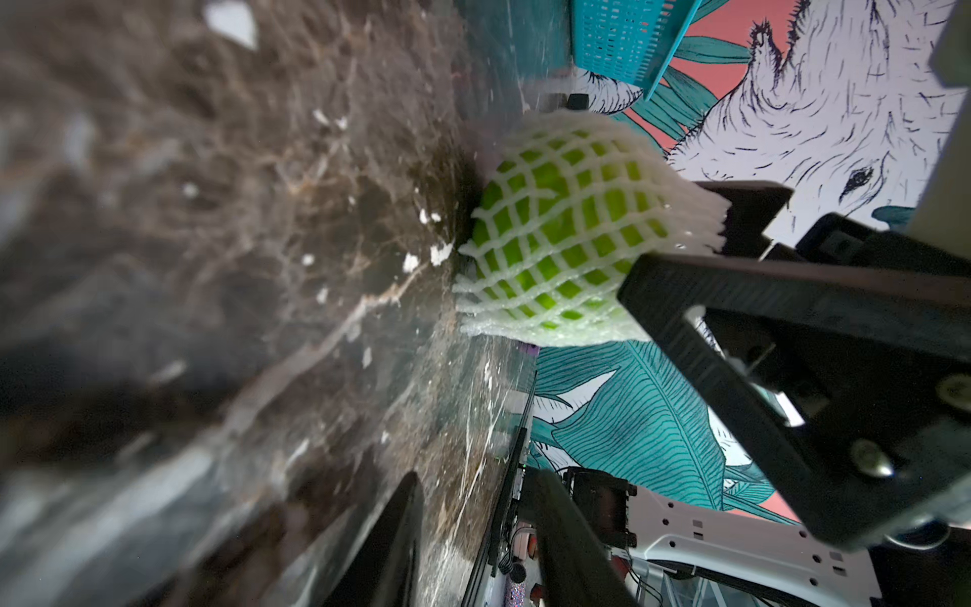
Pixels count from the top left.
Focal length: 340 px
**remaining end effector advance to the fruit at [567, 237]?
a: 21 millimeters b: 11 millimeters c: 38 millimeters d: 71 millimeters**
c

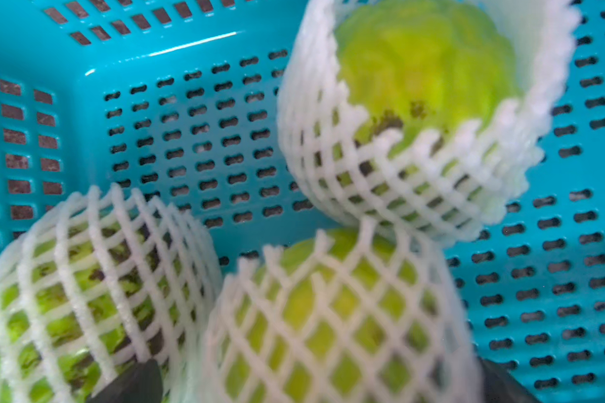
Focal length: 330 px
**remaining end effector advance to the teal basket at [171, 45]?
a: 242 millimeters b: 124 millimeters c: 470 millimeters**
b

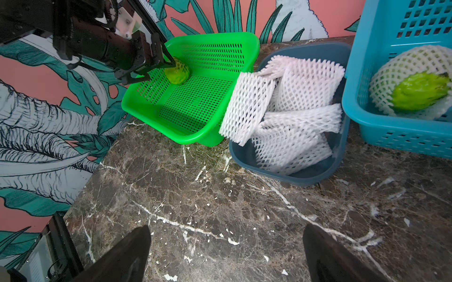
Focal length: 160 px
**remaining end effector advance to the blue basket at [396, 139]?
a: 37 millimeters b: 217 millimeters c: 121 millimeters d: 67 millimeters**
c

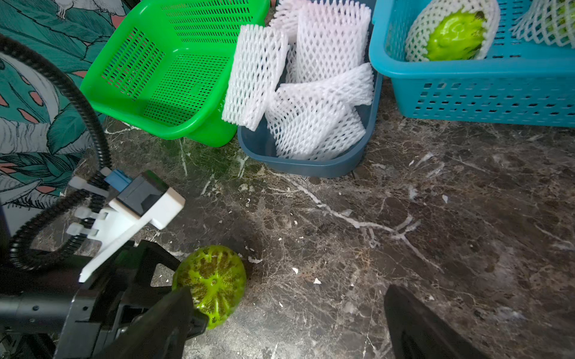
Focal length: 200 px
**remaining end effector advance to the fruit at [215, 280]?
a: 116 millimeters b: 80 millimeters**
b

